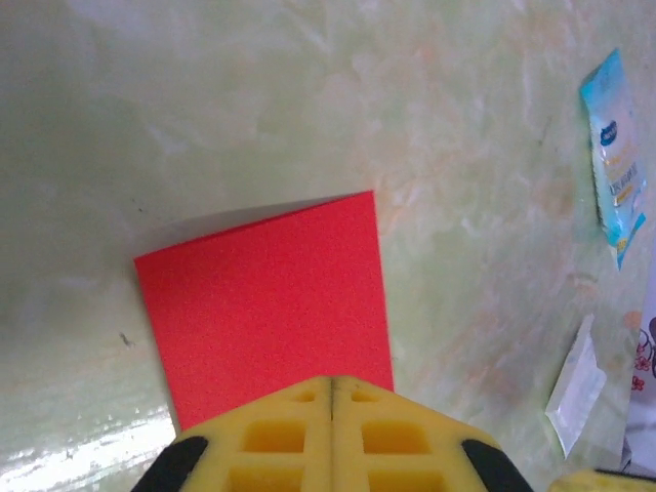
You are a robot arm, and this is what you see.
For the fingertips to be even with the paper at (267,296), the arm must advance 4.6 centimeters.
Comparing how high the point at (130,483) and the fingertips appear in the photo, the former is lower.
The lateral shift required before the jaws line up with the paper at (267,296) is 2.3 centimeters to the left.
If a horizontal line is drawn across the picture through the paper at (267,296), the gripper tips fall below it.
